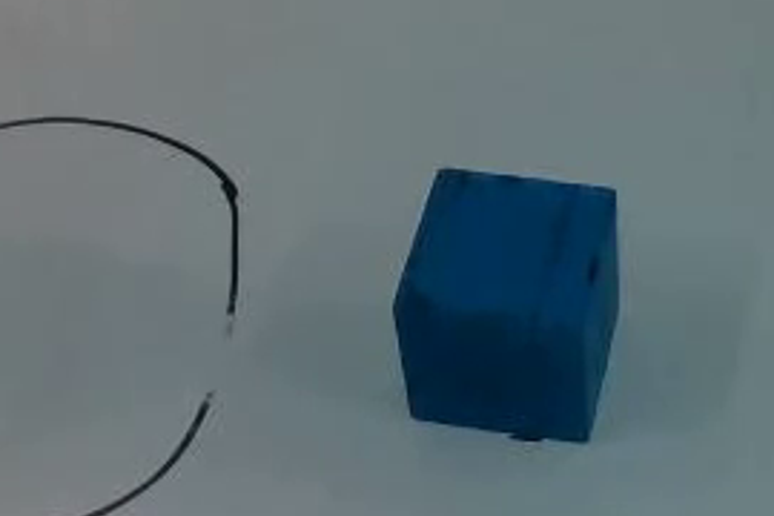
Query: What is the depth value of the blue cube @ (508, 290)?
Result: 43.3 cm
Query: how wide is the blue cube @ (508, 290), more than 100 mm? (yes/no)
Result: No
